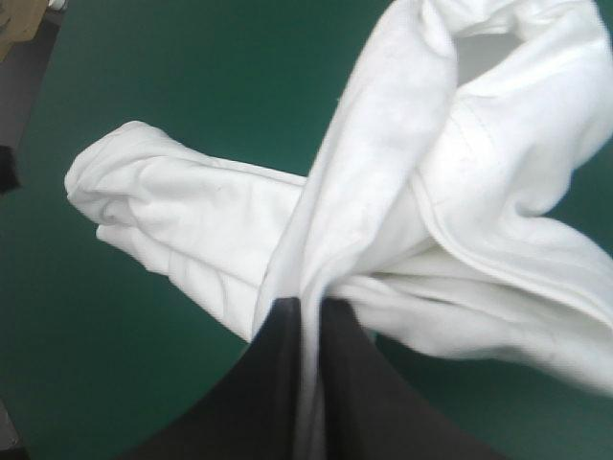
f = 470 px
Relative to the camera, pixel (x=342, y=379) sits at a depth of 3.3 inches.
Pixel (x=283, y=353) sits 3.6 inches from the camera.
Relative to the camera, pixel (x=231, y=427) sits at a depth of 2.6 inches.
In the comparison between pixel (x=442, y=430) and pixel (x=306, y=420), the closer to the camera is pixel (x=442, y=430).
